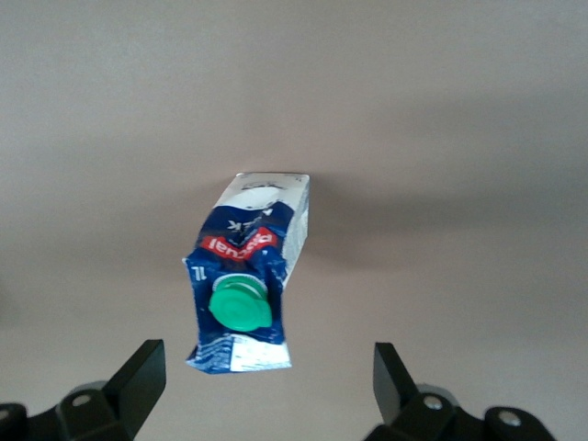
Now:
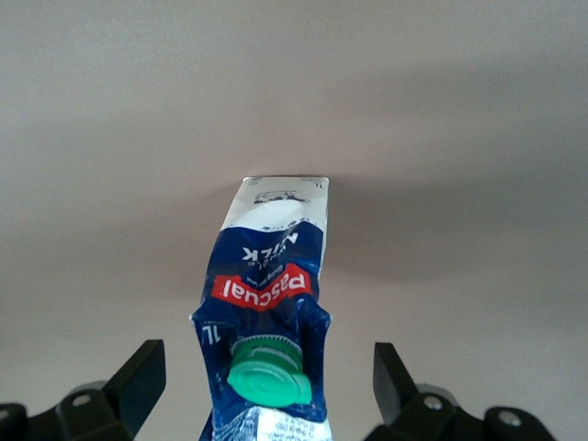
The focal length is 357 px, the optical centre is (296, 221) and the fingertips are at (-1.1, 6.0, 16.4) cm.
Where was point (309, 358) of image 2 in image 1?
[272, 293]
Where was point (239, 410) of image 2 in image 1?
[218, 335]
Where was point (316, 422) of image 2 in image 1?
[276, 344]
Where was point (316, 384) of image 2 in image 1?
[276, 313]
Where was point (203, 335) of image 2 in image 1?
[192, 273]
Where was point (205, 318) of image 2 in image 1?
[194, 260]
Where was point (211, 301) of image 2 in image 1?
[200, 250]
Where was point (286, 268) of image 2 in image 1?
[258, 230]
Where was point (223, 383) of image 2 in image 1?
[206, 312]
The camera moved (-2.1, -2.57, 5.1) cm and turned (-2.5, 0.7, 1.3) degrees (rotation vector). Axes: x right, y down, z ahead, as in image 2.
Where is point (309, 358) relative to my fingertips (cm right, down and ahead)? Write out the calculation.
In image 1: (272, 293)
Lens distortion: small
With the camera's turn undone = (272, 293) rotated by (2.5, -0.7, -1.3) degrees = (269, 278)
Parallax in y = 278 − 358 = -80 px
Pixels from centre = 278 − 221 = 57 px
Depth = (focal length × move down − pixels from centre × move ahead) ÷ parallax = (357 × (-2.57) − 57 × 5.1) ÷ (-80) = (-917.49 − 290.7) ÷ (-80) = -1208.19 ÷ (-80) = 15.1 cm
Right of the camera = (x − centre x) × depth ÷ focal length = (309 − 296) × 15.1 ÷ 357 = 0.5 cm
Down from the camera = (y − centre y) × depth ÷ focal length = (358 − 221) × 15.1 ÷ 357 = 5.8 cm
From the fingertips = (right, down, depth) − fingertips = (0.5, 5.8, 15.1) − (-1.1, 6.0, 16.4) = (1.6, -0.2, -1.3) cm
Between the fingers? yes
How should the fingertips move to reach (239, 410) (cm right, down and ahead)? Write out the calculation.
In image 1: (218, 335)
Lens distortion: small
With the camera's turn undone = (218, 335) rotated by (2.5, -0.7, -1.3) degrees = (217, 320)
Parallax in y = 320 − 410 = -90 px
Pixels from centre = 320 − 221 = 99 px
Depth = (focal length × move down − pixels from centre × move ahead) ÷ parallax = (357 × (-2.57) − 99 × 5.1) ÷ (-90) = (-917.49 − 504.9) ÷ (-90) = -1422.39 ÷ (-90) = 15.8 cm
Right of the camera = (x − centre x) × depth ÷ focal length = (239 − 296) × 15.8 ÷ 357 = -2.5 cm
Down from the camera = (y − centre y) × depth ÷ focal length = (410 − 221) × 15.8 ÷ 357 = 8.4 cm
From the fingertips = (right, down, depth) − fingertips = (-2.5, 8.4, 15.8) − (-1.1, 6.0, 16.4) = (-1.4, 2.4, -0.6) cm
Between the fingers? no
